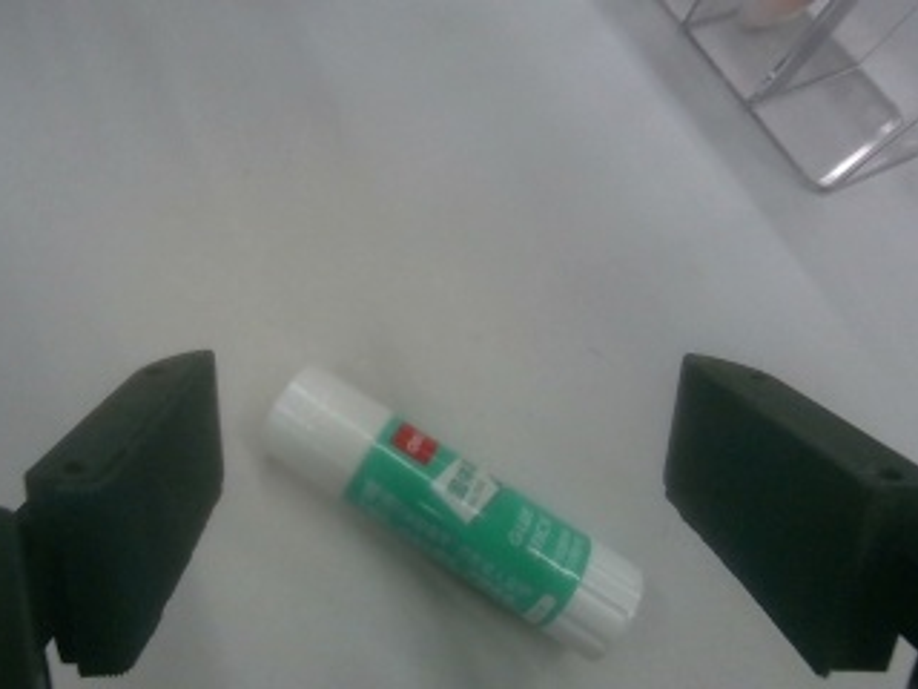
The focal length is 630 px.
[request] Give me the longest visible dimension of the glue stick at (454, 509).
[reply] 95 mm.
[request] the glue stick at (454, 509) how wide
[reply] 24 mm.
